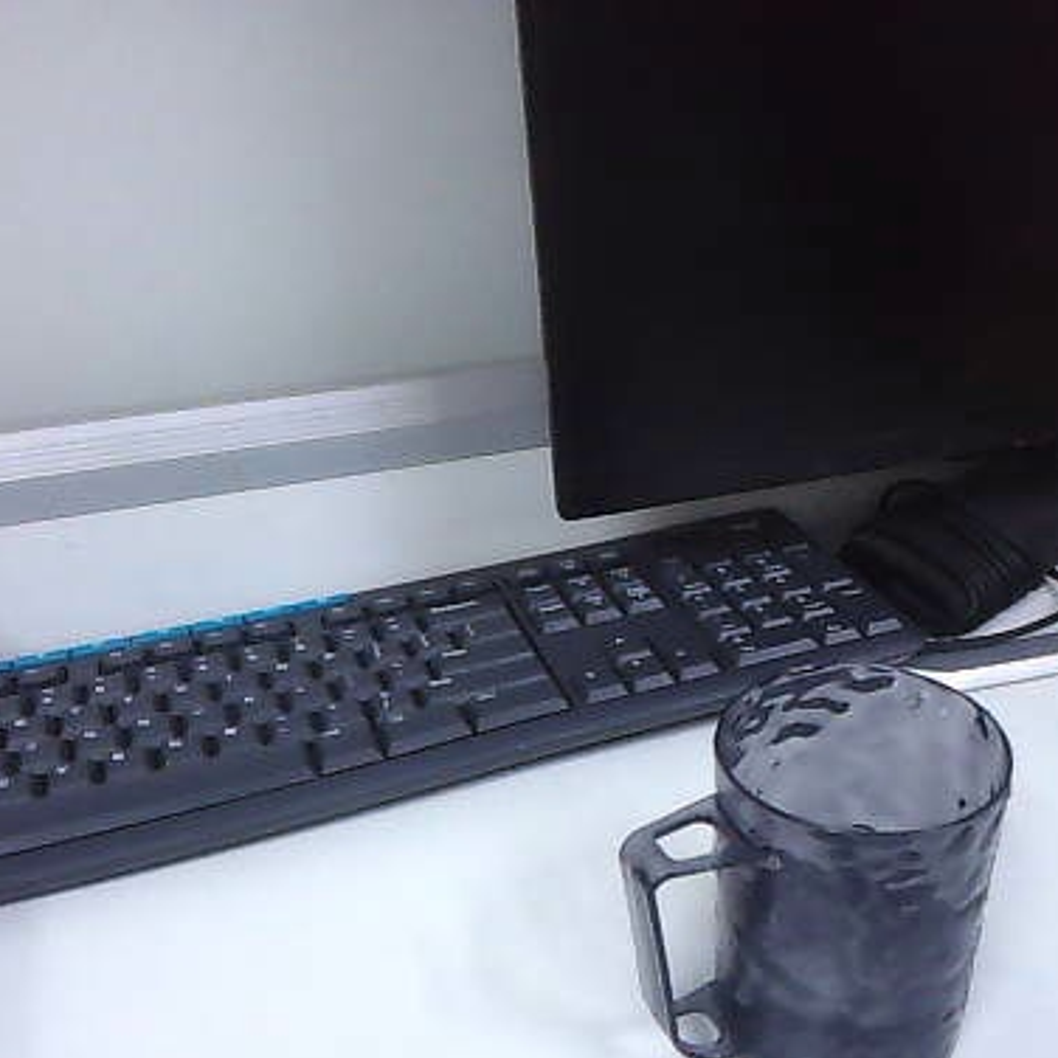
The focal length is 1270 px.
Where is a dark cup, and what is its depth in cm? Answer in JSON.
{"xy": [865, 775], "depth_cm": 39.0}
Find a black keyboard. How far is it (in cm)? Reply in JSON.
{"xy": [7, 780], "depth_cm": 45.0}
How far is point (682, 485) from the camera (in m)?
0.500
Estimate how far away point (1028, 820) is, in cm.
45.7
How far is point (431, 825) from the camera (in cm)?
46.1
